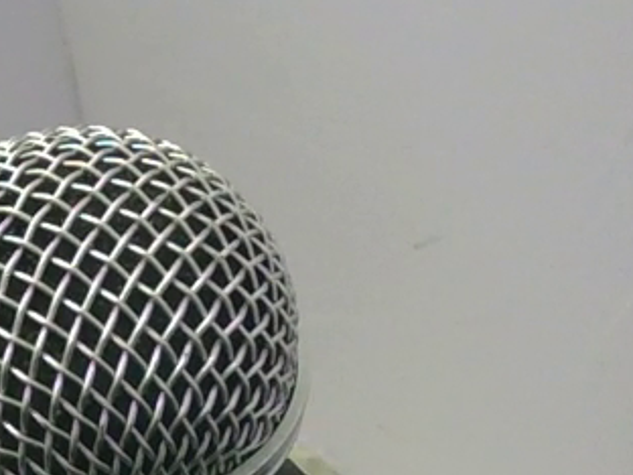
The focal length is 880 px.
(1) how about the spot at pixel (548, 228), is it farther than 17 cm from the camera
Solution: Yes.
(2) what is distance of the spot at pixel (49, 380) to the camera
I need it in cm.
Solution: 8.0 cm.
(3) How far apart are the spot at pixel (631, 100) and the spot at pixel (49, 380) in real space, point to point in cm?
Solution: I get 33.5 cm.
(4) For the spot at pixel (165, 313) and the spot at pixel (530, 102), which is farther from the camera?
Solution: That's the spot at pixel (530, 102).
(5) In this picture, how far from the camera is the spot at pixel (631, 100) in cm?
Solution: Estimated at 37.6 cm.
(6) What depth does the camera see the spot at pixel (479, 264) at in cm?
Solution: Maybe 46.8 cm.
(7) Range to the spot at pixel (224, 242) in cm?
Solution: The depth is 9.0 cm.
